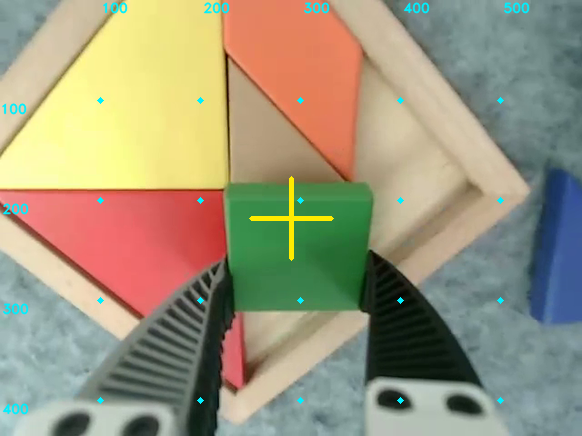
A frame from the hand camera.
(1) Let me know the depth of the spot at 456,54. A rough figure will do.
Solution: 109mm
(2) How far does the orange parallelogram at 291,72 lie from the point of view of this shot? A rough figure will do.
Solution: 105mm
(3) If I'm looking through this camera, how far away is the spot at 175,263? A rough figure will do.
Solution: 123mm
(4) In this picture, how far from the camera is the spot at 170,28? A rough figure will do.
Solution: 100mm
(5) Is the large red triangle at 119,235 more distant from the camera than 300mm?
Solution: no
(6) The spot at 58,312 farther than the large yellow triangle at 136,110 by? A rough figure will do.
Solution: 31mm
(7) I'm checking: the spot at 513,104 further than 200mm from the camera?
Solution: no
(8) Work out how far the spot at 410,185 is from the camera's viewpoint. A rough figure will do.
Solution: 119mm
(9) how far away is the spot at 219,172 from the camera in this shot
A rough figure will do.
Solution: 113mm
